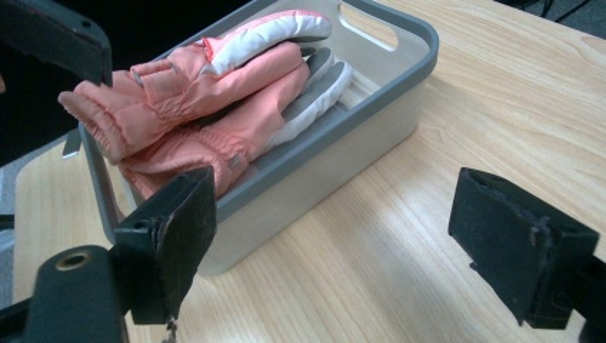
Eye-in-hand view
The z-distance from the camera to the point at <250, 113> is 237 millimeters.
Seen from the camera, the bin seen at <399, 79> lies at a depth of 207 millimeters.
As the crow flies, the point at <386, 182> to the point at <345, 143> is 67 millimeters.
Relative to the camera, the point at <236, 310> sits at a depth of 236 millimeters.
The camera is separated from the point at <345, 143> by 223 millimeters.
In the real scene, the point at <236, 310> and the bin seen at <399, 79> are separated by 206 millimeters, point to point.
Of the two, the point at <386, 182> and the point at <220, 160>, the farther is the point at <386, 182>.
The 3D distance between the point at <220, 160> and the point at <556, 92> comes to 299 millimeters.
